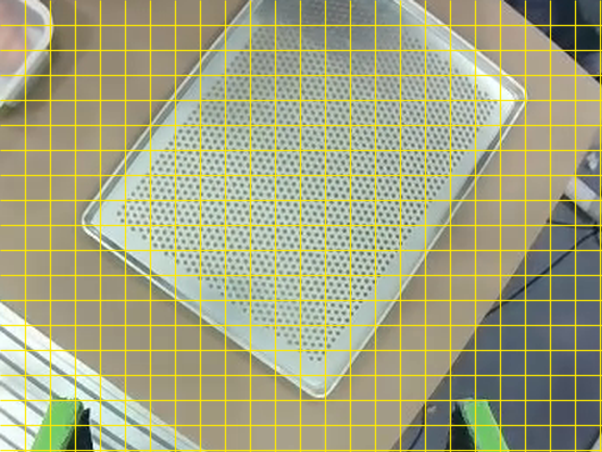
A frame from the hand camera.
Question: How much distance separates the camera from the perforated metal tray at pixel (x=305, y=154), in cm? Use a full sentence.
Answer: Measured from the camera, the perforated metal tray at pixel (x=305, y=154) is 64.4 cm away.

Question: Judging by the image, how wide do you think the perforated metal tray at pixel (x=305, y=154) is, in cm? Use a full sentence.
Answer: The perforated metal tray at pixel (x=305, y=154) is approximately 30.9 cm in width.

